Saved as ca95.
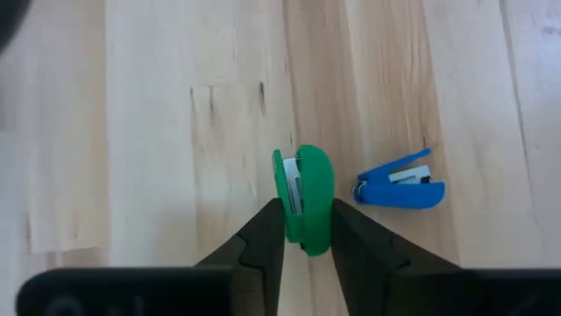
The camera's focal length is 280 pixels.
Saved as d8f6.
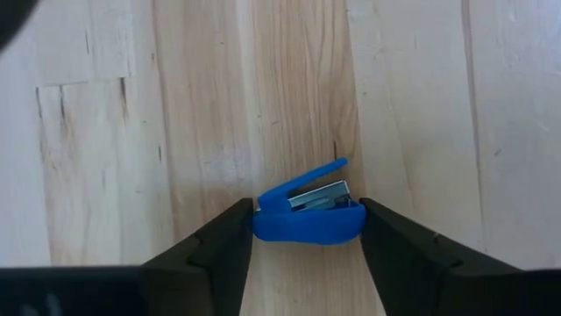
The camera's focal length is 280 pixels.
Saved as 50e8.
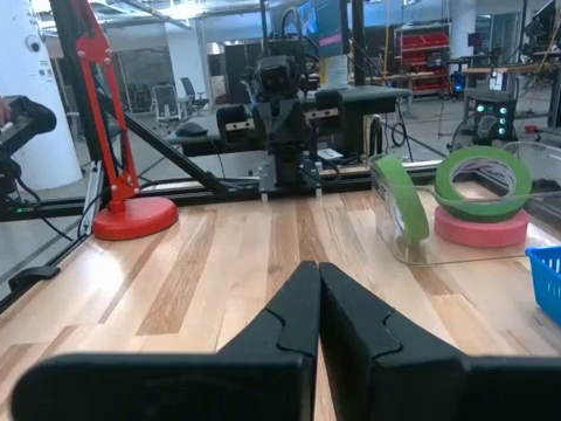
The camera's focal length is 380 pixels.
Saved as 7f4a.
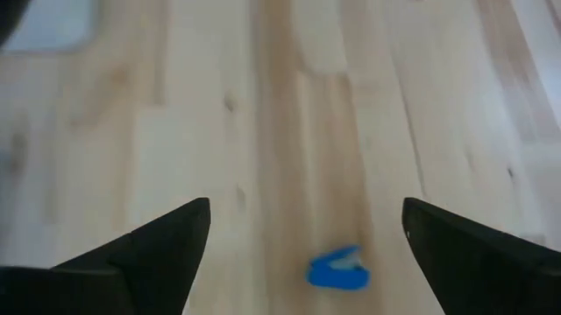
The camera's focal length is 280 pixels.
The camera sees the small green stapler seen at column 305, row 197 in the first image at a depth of 104 mm.
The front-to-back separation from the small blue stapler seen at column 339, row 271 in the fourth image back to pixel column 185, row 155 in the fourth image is 31 mm.
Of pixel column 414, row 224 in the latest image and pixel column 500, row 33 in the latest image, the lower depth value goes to pixel column 414, row 224 in the latest image.
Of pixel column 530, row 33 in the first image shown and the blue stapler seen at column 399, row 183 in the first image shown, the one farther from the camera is pixel column 530, row 33 in the first image shown.
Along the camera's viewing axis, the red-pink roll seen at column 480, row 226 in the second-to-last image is 490 mm out.
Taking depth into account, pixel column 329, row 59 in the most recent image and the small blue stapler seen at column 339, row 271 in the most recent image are 172 mm apart.
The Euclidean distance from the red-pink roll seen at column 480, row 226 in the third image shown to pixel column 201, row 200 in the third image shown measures 508 mm.
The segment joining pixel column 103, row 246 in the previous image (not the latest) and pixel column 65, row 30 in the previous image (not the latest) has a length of 343 mm.
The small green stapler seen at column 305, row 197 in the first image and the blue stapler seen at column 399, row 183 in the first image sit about 55 mm from each other.
